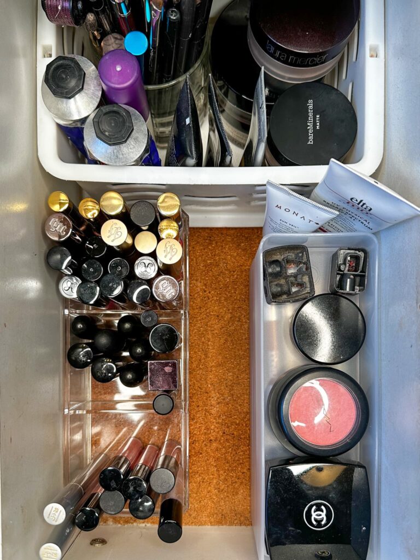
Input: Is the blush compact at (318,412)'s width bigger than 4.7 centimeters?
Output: Yes.
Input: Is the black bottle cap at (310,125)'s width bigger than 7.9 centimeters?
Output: No.
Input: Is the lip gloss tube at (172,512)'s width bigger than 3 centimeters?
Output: No.
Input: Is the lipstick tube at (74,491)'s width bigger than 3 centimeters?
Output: No.
